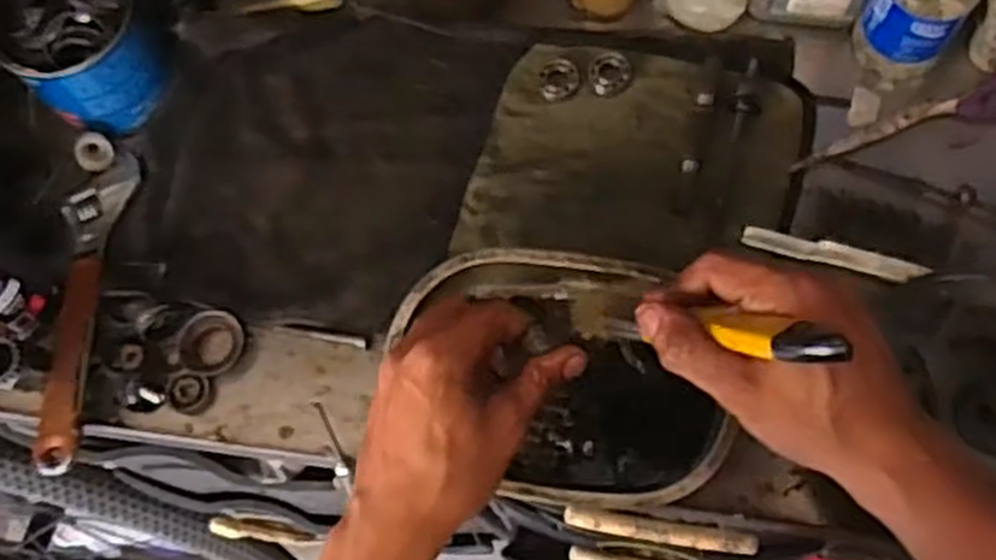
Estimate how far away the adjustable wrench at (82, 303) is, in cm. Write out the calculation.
Opposite edges: (113, 145), (41, 473)
Real size across the view ≈ 22.7 cm
Size in pixels = sqrt((113 - 41)^2 + (473 - 145)^2) = 336 px
Focal length ≈ 930 px
Depth = focal length * real size / size in pixels = 930 * 22.7 / 336 = 62.8 cm
